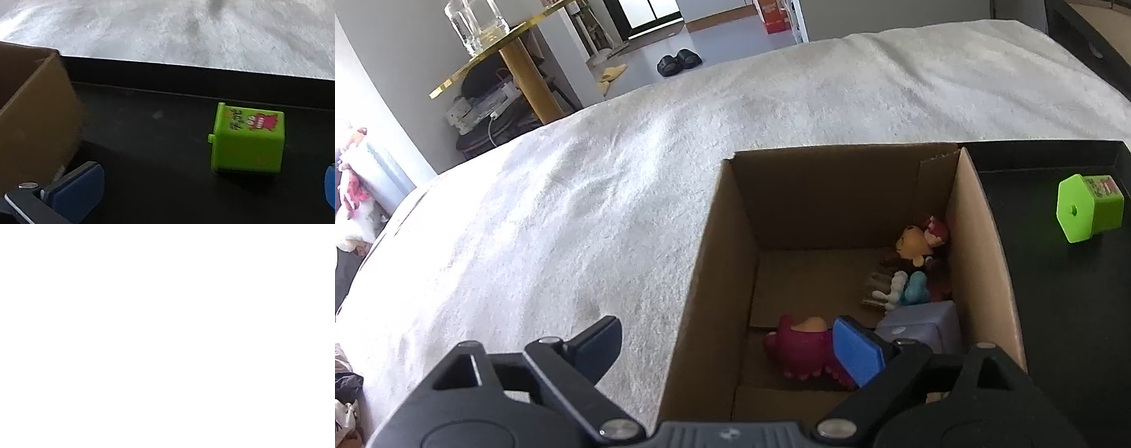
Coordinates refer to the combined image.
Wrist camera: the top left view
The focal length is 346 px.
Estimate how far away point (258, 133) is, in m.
0.219
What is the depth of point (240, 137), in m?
0.219
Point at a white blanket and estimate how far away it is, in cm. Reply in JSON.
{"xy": [251, 22], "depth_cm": 45.6}
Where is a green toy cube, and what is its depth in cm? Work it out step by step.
Position in the image: (247, 138)
Edge pixels: (241, 172), (251, 108)
Size in pixels = √((251 - 241)² + (172 - 108)²) = 65 px
Physical size ≈ 4.4 cm
Distance = focal length × physical size / size in pixels = 346 × 4.4 / 65 = 23.4 cm
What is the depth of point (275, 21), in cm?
45.2
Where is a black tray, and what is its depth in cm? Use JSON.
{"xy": [158, 110], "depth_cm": 30.8}
